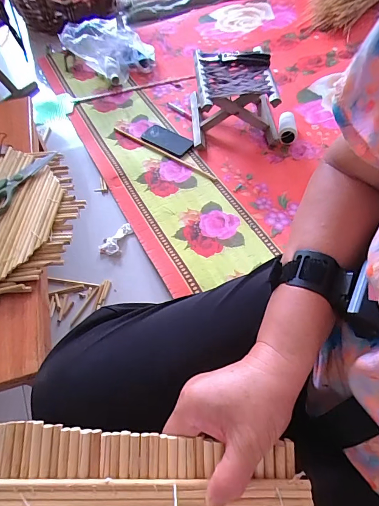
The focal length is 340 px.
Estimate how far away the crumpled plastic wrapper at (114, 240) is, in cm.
86.1
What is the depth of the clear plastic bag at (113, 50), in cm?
115.3
